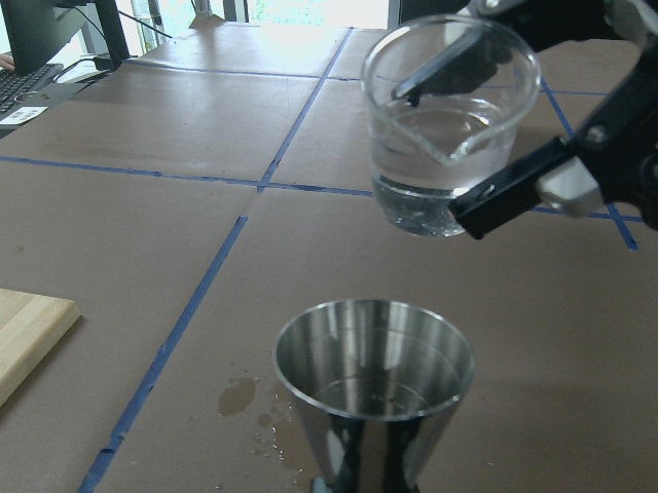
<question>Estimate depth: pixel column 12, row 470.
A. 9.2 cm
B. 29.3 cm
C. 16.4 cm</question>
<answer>B</answer>
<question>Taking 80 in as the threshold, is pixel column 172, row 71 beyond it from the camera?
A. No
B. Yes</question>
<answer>A</answer>
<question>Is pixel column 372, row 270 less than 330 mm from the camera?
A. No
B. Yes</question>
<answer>A</answer>
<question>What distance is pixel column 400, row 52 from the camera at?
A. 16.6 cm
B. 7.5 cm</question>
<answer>A</answer>
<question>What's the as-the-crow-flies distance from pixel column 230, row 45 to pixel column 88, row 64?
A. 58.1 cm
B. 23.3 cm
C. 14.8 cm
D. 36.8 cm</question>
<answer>D</answer>
